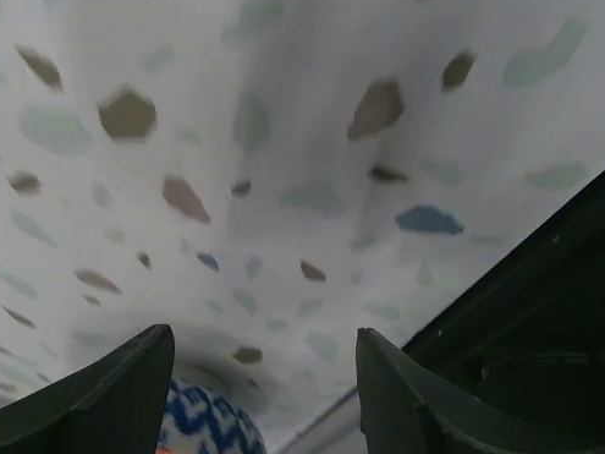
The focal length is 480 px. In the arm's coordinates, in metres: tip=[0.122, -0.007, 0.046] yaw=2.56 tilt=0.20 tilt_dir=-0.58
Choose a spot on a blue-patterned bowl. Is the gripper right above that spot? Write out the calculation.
Blue-patterned bowl: pixel (207, 435)
Spot straight below the gripper: (287, 243)
Error right in the picture ≈ -0.027 m
Error up in the picture ≈ -0.087 m
Picture right, in the arm's axes = (cos(yaw), sin(yaw)) = (cos(2.56), sin(2.56)) = (-0.836, 0.549)
Picture up, in the arm's axes = (-sin(yaw), cos(yaw)) = (-0.549, -0.836)
Move = error right × picture right + error up × picture up = -0.027 × (-0.836, 0.549) + (-0.087) × (-0.549, -0.836) = (0.070, 0.058) m
Goal = tip + move = (0.122, -0.007) + (0.070, 0.058) = (0.192, 0.051) m
Distance to move = √(0.070² + 0.058²) = 0.091 m
Lined up (within 0.02 m)? 0.091 ≥ 0.02, so no
